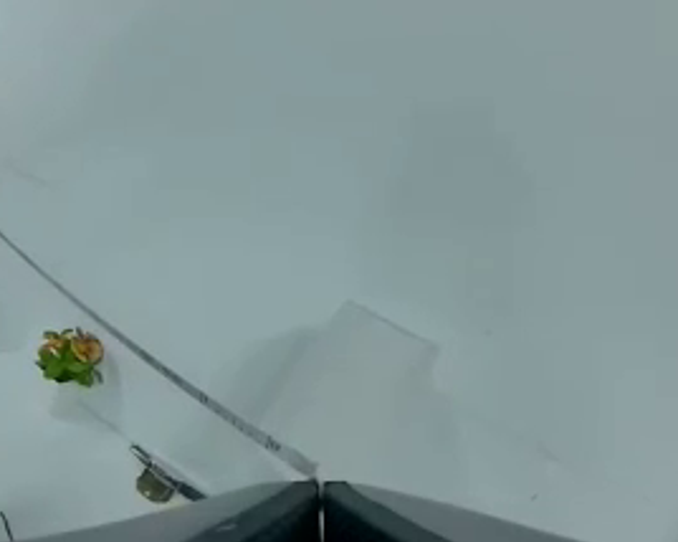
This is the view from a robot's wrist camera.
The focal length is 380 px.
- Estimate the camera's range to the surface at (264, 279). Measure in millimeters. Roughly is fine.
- About 537mm from the camera.
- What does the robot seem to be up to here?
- Possibly picking items off a white surface
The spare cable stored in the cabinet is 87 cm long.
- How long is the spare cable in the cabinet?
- The spare cable is 87 cm long.
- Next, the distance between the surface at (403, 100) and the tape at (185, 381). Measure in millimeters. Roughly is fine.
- 530mm
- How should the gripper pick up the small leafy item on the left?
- Gently, with a light grip
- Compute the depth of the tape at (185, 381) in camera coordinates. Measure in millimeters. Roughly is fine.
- The tape at (185, 381) sits about 544mm away.
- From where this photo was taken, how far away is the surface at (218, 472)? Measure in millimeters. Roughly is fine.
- Close to 522mm.
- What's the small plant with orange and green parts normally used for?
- Decoration
